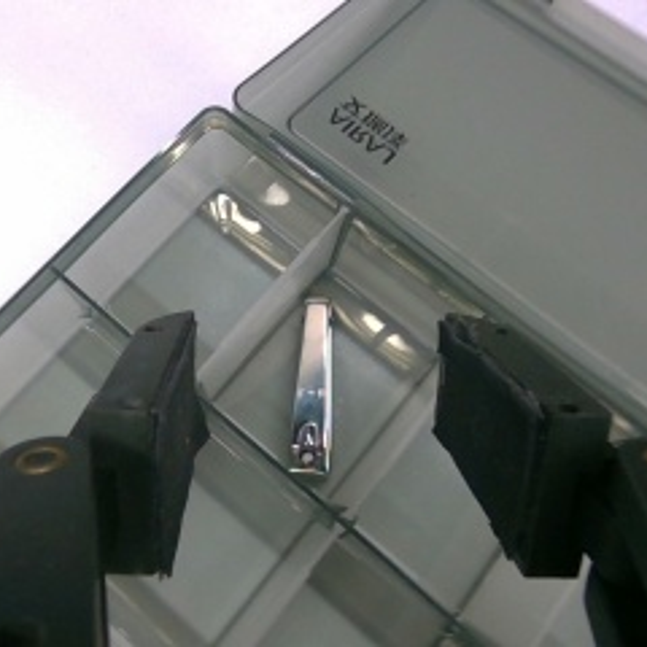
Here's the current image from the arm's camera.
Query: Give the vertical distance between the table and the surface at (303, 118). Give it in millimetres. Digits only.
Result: 17
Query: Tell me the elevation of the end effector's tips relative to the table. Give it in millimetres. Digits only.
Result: 74
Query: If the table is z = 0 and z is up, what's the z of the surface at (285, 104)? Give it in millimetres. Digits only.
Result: 20
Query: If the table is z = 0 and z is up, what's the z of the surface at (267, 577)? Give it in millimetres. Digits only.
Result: 0
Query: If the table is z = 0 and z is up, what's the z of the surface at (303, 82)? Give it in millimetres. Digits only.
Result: 19
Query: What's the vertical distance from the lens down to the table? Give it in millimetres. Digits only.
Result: 183
